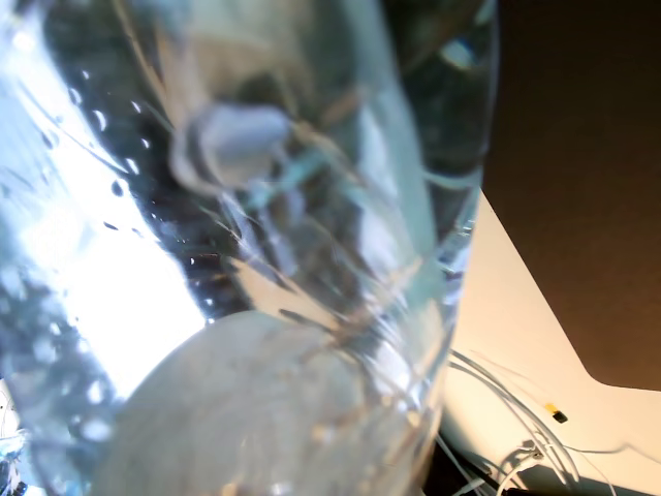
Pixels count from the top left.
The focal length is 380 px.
Operator: Need depth of the point at (531, 141) from the camera. Report lengths in m. Use a full sentence.
Robot: The point at (531, 141) appears at a camera distance of 0.174 meters.
Operator: Compare the depth of the point at (625, 405) and the point at (461, 385). Which is farther? Use a full sentence.
Robot: Out of the point at (625, 405) and the point at (461, 385), the one further from the camera is the point at (461, 385).
Operator: How far is the point at (517, 416) from where the picture was taken? Report lengths in m. Use a full sentence.
Robot: From where the picture was taken, the point at (517, 416) is about 0.283 meters away.
Operator: distance camera the point at (547, 96)
Report lengths in m. Use a full sentence.
Robot: From the lens, the point at (547, 96) is about 0.159 meters away.
